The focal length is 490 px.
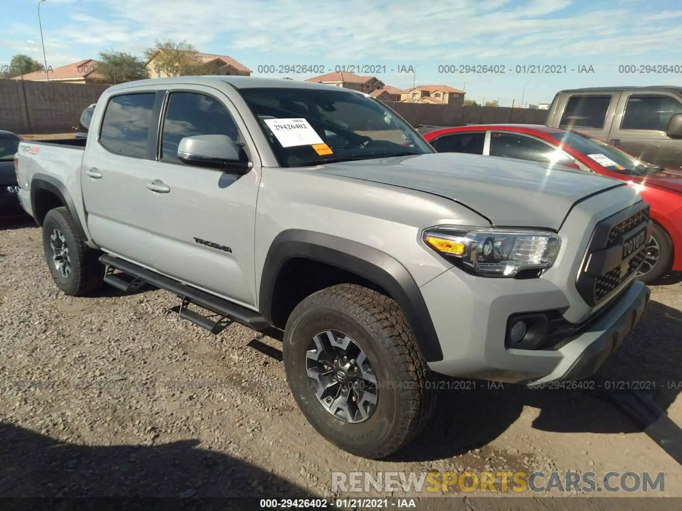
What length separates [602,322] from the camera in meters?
2.37

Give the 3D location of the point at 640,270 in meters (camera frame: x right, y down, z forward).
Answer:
(3.08, 0.16, 5.07)

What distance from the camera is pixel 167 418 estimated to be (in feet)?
9.65

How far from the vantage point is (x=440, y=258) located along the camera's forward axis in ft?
6.91

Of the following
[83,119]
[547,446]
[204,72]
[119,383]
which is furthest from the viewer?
[204,72]

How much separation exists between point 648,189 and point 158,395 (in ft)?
15.6

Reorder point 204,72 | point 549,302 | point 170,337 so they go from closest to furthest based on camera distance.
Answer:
1. point 549,302
2. point 170,337
3. point 204,72

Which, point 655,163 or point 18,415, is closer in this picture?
point 18,415

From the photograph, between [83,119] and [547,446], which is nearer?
[547,446]

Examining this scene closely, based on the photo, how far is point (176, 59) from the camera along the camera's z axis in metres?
50.8

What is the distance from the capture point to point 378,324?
2.30 meters

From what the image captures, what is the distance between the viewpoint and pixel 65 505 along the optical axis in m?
2.28

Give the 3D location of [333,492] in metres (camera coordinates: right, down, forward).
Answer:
(-0.04, 1.16, 2.40)

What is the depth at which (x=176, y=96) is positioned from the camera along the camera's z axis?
353cm

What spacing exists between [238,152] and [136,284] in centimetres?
193

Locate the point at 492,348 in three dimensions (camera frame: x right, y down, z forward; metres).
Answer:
(0.64, 0.39, 2.08)

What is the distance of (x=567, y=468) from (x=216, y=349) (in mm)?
2494

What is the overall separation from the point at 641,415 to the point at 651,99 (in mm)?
5563

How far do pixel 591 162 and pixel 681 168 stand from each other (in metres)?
2.43

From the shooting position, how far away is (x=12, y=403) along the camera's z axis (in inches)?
120

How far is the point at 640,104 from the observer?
6.91 m

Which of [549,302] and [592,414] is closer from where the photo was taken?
[549,302]

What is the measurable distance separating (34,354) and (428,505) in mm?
3039
